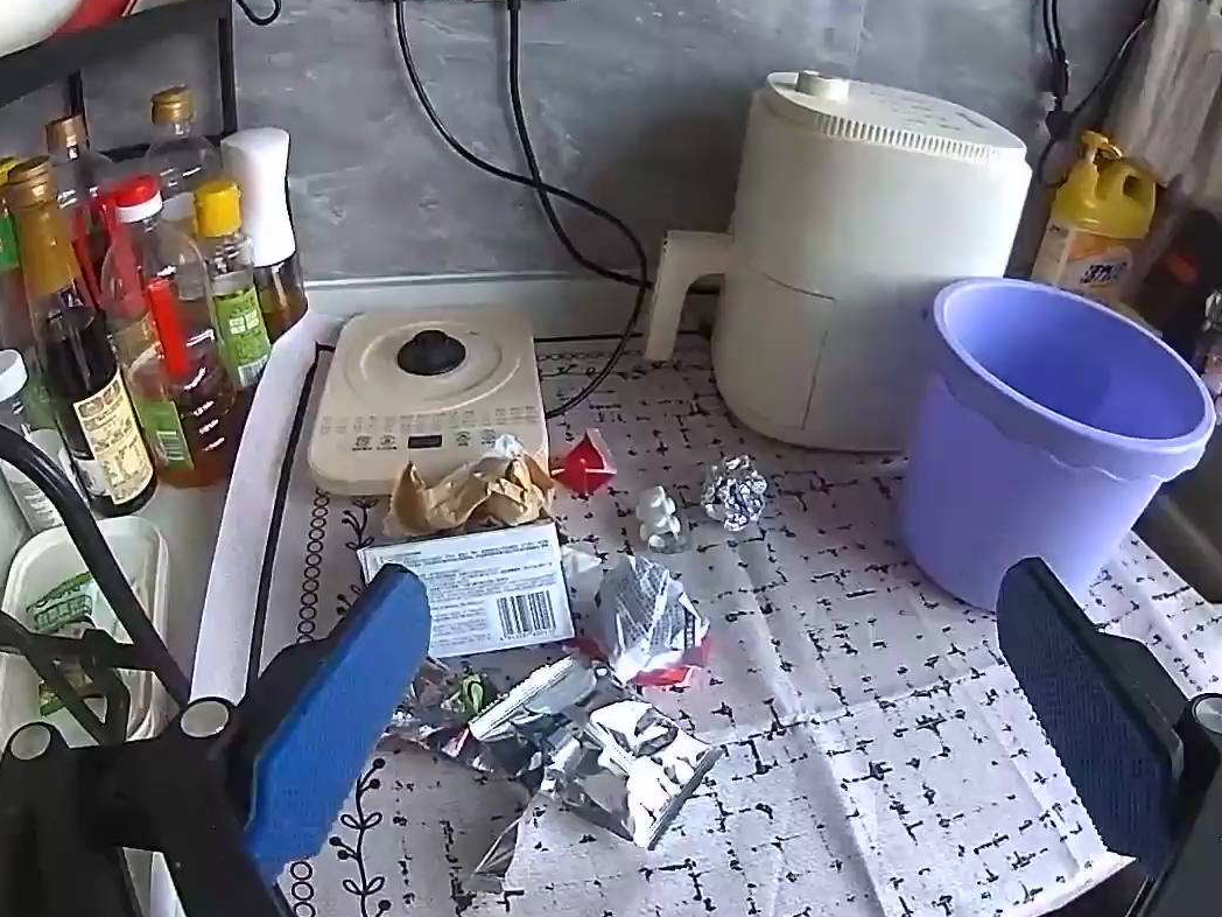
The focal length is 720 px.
Prompt: Looking from the camera, where would a wedge on the white air fryer located at column 875, row 197 stop it from drifting sideways into the cream induction cooker located at column 421, row 386, right or left?
[1] left
[2] right
Response: [1] left

Prompt: Taking the top-left corner as the origin, which would have the maximum y pixel coordinate, the silver foil wrapper located at column 732, row 497 or the white air fryer located at column 875, row 197?
[1] the silver foil wrapper
[2] the white air fryer
Response: [1] the silver foil wrapper

Prompt: From the camera's view, which way should the silver foil wrapper located at column 732, row 497 not be slid if it is meant to get closer to the cream induction cooker located at column 421, row 386 sideways: right or left?
[1] left
[2] right
Response: [2] right

Prompt: Scanning upward from the bottom edge of the image, which of the cream induction cooker located at column 421, row 386 or the white air fryer located at column 875, row 197 do you hit last?
[1] the white air fryer
[2] the cream induction cooker
Response: [1] the white air fryer

